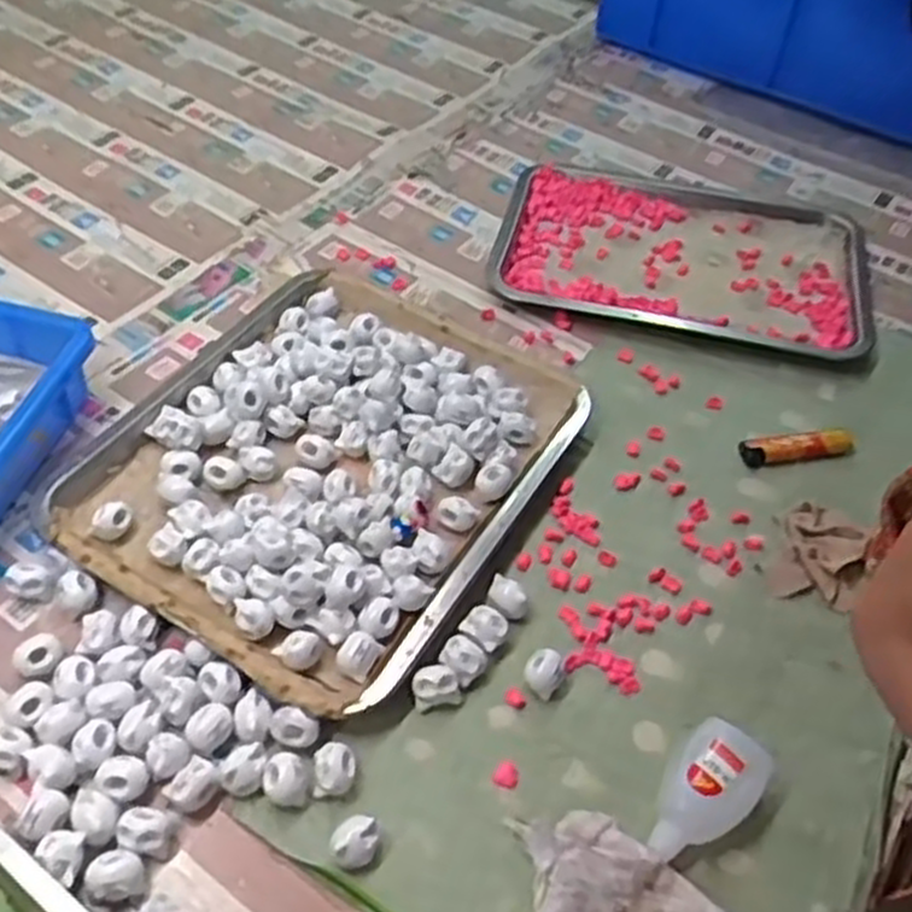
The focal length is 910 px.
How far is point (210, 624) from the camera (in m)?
0.579
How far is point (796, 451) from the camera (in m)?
0.640
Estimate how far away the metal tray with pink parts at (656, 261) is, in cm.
76.6
